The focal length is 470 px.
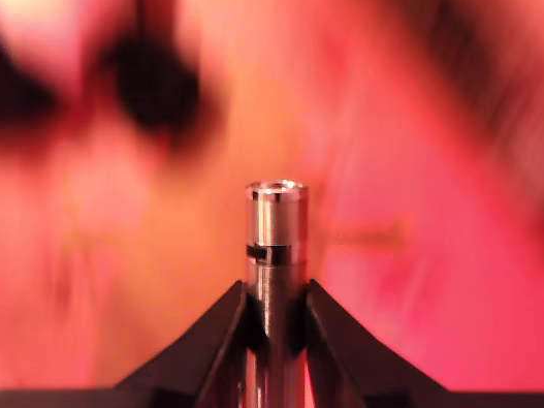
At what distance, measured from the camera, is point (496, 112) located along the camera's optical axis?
0.285 meters

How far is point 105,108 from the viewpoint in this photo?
281mm

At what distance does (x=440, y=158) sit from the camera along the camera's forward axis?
0.284 meters

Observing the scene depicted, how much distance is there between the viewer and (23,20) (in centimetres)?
24.7

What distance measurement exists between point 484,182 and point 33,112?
0.885 feet

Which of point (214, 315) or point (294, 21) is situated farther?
point (294, 21)

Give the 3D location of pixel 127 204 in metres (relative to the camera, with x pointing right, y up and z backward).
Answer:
(-0.086, 0.000, -0.280)

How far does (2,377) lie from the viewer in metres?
0.269

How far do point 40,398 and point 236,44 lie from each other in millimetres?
263

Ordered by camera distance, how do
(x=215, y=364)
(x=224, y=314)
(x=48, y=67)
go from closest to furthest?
(x=215, y=364)
(x=224, y=314)
(x=48, y=67)

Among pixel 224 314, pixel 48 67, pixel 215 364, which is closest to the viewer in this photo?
pixel 215 364

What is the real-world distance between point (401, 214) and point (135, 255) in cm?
15.9

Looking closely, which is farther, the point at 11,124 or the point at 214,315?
the point at 11,124

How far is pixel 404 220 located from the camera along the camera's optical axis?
28.0cm

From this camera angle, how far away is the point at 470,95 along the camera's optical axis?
0.285 meters

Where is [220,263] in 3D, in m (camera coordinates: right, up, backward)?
(-0.030, -0.035, -0.277)

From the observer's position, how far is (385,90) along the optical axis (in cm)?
28.7

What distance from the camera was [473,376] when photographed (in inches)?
10.67

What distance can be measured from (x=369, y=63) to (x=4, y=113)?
0.219 metres

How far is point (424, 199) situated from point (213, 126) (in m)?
0.135

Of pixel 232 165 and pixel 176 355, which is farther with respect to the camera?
pixel 232 165

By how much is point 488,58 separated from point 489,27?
0.73 inches

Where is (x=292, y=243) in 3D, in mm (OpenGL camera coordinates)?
(6, -11, -127)
